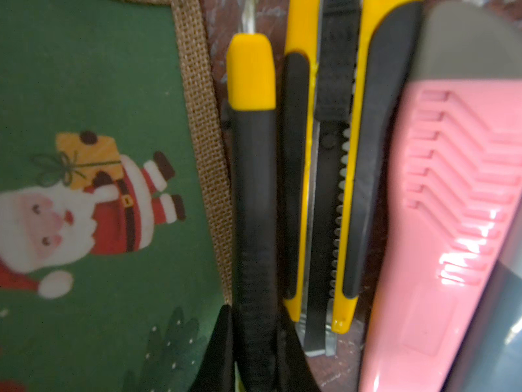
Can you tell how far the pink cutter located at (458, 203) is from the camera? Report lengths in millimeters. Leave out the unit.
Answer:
65
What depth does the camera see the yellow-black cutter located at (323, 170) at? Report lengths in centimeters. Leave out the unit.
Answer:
7.7
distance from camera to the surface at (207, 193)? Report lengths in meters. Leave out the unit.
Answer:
0.103
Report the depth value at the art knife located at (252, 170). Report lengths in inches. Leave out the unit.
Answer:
2.6
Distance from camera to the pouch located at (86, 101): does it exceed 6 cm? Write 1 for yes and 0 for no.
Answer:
1
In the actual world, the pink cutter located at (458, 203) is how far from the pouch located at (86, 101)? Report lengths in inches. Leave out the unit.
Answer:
4.9
